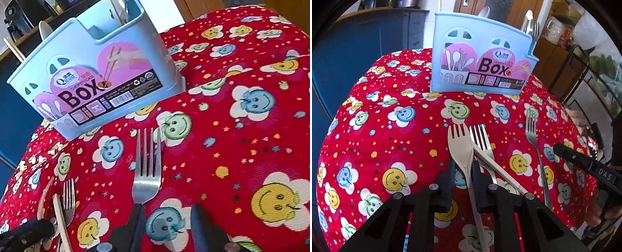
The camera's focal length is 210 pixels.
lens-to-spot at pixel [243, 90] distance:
6.5 inches
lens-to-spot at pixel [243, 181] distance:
4.6 inches
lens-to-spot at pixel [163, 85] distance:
8.5 inches
